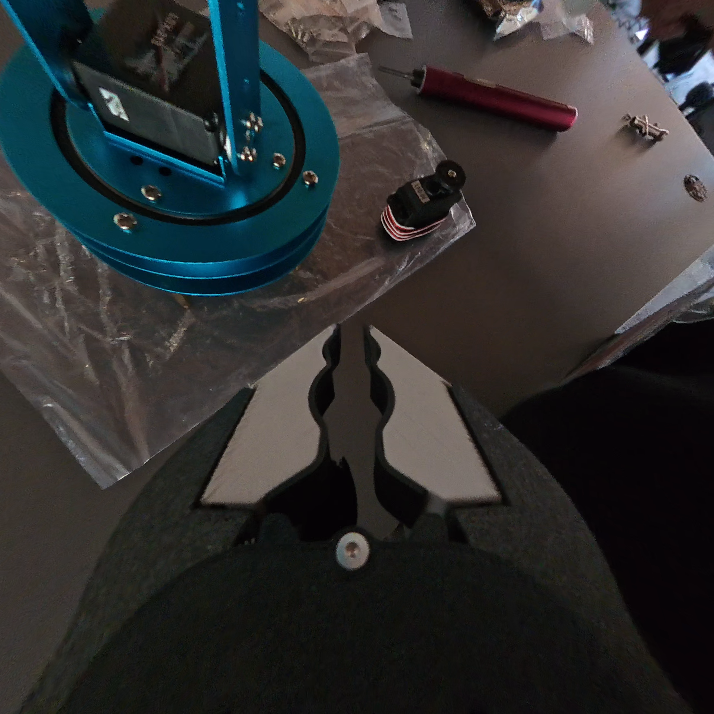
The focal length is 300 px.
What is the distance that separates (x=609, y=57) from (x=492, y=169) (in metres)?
0.28

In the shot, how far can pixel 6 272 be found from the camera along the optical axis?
0.15 metres

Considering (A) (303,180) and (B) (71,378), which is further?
(B) (71,378)

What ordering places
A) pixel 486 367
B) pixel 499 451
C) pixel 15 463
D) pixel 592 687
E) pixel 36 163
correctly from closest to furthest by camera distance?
pixel 592 687
pixel 499 451
pixel 36 163
pixel 15 463
pixel 486 367

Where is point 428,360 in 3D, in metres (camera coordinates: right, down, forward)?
(0.050, 0.002, 0.209)

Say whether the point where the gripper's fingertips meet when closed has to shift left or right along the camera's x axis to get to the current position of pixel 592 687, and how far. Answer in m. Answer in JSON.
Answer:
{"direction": "right", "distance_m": 0.030}

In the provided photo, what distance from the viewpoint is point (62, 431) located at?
0.15 meters

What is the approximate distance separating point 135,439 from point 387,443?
5.75 inches

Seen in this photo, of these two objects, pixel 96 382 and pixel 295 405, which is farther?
pixel 96 382

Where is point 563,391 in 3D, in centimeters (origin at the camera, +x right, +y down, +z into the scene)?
(15.0, 2.5, 21.7)

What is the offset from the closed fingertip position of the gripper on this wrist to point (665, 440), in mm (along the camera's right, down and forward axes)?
(159, 57, 2)

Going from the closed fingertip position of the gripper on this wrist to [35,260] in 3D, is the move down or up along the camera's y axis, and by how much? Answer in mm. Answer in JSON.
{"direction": "up", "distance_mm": 37}

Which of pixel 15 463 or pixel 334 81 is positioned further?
pixel 334 81

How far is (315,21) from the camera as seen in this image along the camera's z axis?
242 millimetres

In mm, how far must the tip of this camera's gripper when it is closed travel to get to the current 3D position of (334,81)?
223

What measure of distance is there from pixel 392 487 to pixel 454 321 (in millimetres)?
172

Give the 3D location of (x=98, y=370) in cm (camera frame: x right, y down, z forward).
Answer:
(-13.5, 0.7, 15.6)

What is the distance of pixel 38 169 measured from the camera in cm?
10.2

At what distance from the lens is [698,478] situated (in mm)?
135

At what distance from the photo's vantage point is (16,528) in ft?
0.44

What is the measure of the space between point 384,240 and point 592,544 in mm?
205

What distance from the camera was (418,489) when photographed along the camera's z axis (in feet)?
0.22

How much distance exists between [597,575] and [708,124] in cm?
227.5

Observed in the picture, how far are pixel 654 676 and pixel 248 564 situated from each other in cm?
6.1

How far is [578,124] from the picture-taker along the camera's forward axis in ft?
1.03

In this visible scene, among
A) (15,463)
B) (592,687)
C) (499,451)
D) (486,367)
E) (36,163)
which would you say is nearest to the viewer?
(592,687)

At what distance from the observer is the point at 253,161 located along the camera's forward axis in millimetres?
115
